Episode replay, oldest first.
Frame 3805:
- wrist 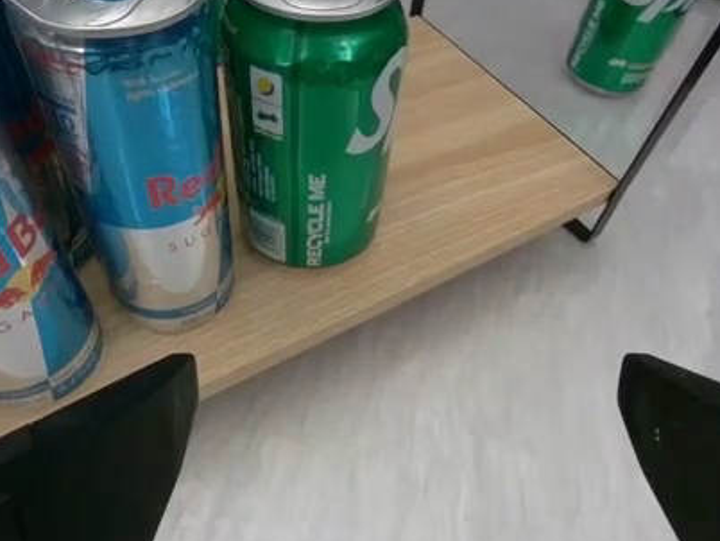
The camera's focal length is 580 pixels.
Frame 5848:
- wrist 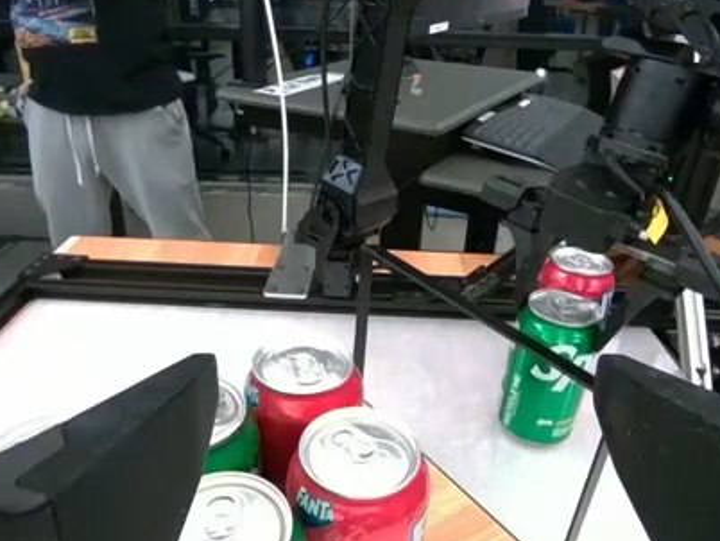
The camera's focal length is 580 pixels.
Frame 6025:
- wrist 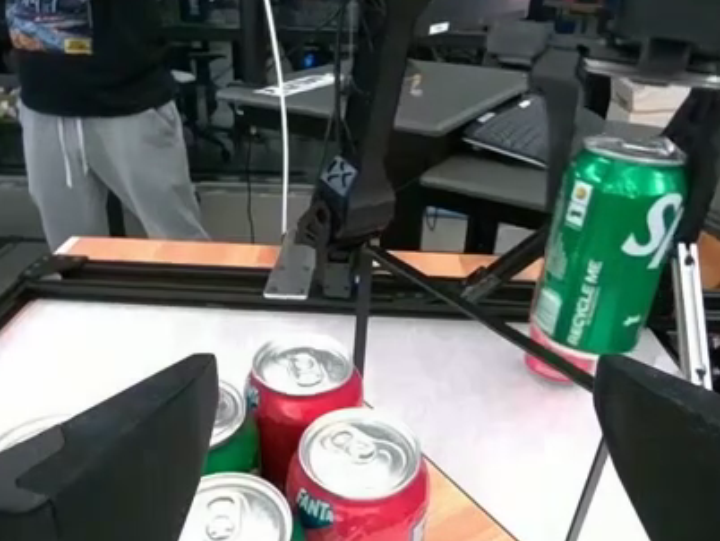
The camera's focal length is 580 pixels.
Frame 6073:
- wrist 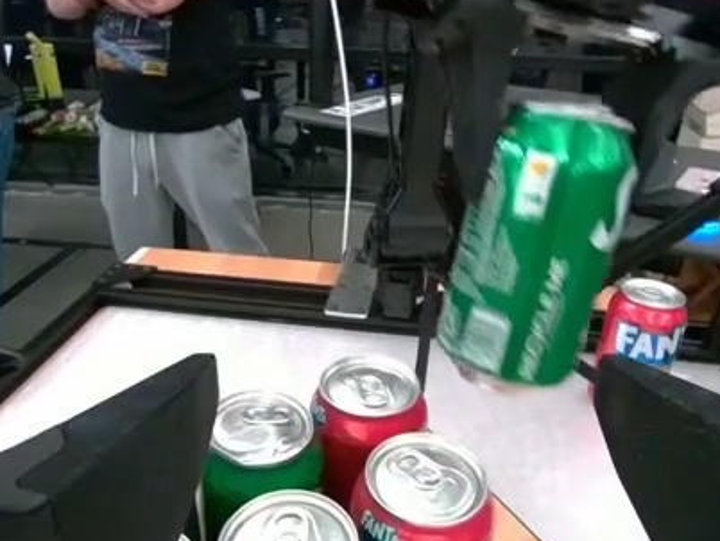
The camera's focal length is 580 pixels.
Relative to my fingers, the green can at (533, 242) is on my right.
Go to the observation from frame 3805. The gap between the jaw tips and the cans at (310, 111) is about 112 mm.
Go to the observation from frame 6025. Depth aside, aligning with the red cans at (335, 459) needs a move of 16 mm to the left and 104 mm down.
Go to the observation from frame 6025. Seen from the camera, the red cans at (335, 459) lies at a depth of 249 mm.
